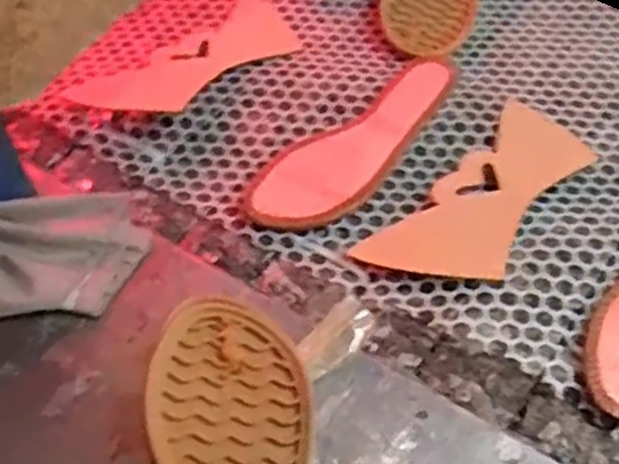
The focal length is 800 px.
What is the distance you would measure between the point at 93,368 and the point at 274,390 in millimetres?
117

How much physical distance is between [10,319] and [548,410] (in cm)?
33.0

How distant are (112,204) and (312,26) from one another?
28.9 centimetres

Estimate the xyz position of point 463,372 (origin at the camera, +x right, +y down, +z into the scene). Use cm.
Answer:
(9.7, 8.8, 49.9)

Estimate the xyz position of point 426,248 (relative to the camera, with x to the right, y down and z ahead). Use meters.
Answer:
(0.082, 0.012, 0.558)

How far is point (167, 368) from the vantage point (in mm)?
438

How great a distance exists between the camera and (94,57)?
0.70 metres

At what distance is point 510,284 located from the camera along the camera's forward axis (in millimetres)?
523

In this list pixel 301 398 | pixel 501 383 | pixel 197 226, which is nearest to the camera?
pixel 301 398

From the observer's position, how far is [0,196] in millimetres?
520

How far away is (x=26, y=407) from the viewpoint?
46.3cm

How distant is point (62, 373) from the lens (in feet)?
1.55

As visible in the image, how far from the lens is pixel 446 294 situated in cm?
52.5

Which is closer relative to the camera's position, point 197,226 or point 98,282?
point 98,282

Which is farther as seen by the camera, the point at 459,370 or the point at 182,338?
the point at 459,370

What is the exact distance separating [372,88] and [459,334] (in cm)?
25.3

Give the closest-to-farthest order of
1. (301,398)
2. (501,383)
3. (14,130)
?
(301,398)
(501,383)
(14,130)

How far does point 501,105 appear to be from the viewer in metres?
0.66

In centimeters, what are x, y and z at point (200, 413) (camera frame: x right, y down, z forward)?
(-5.7, 9.5, 42.1)

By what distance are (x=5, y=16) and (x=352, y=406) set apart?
289 millimetres

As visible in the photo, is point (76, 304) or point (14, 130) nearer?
point (76, 304)

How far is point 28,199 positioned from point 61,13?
0.421ft

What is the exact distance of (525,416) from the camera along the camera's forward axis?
477 mm
